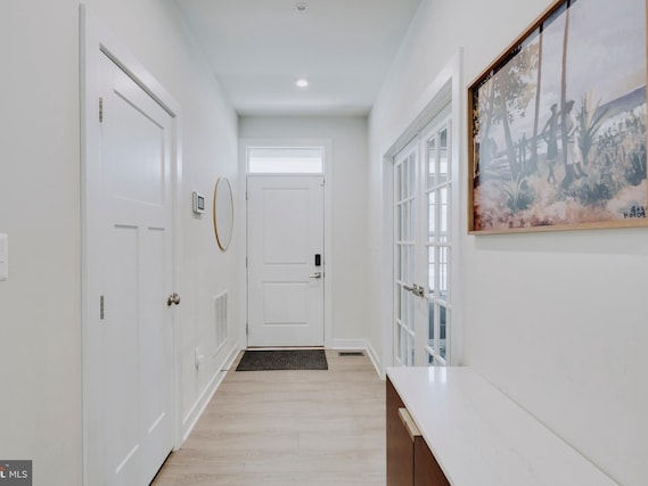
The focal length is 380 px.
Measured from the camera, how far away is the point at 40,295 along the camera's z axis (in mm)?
1072

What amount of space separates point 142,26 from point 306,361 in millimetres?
3047

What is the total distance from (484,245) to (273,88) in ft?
8.63

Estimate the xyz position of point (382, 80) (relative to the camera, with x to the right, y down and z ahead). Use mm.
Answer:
(495, -1392, 3220)

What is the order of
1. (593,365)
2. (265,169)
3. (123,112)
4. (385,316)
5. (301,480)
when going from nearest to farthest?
(593,365) < (123,112) < (301,480) < (385,316) < (265,169)

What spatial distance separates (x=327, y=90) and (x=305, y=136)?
81 centimetres

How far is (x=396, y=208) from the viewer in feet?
10.3

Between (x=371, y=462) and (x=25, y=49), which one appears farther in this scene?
(x=371, y=462)

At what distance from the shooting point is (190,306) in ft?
8.02

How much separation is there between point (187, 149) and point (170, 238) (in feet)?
2.08

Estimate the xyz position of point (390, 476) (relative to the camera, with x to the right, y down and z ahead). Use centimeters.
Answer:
(23, 83, 134)

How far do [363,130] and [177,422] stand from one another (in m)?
3.35

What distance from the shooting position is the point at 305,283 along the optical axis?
13.9ft

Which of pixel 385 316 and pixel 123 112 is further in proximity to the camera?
pixel 385 316

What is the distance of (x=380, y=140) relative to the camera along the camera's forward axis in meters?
3.40

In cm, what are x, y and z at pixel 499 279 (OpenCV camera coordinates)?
(60, 12, 129)

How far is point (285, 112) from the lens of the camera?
4005mm

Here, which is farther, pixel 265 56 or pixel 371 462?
pixel 265 56

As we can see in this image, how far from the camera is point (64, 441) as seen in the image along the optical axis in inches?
46.6

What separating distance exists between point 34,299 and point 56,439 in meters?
0.46

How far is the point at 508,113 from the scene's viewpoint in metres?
1.21

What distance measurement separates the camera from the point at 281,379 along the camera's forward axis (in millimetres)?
3258

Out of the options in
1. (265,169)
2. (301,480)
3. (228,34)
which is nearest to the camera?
(301,480)
